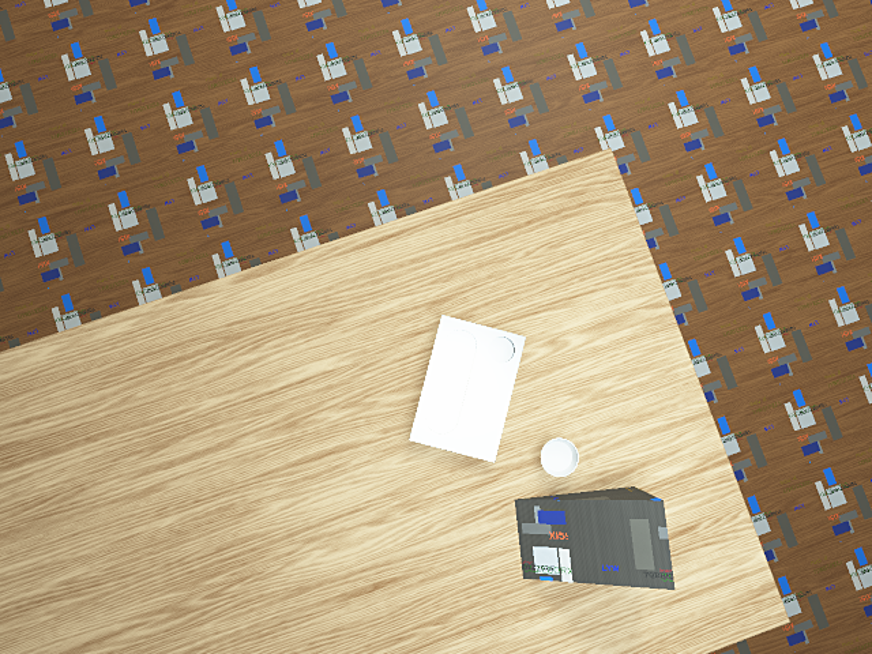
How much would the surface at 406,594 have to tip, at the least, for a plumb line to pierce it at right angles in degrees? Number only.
0

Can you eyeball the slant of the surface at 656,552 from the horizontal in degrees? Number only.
33

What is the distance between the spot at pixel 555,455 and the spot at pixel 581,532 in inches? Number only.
4.2

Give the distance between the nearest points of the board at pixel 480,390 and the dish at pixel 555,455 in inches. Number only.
2.3

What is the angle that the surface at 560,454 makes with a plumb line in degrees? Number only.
90

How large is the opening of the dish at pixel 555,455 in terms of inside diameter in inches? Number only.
2.0

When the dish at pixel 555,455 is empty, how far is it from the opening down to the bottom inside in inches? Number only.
0.5

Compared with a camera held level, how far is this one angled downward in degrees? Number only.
85

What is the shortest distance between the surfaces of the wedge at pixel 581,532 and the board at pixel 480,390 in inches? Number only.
2.4

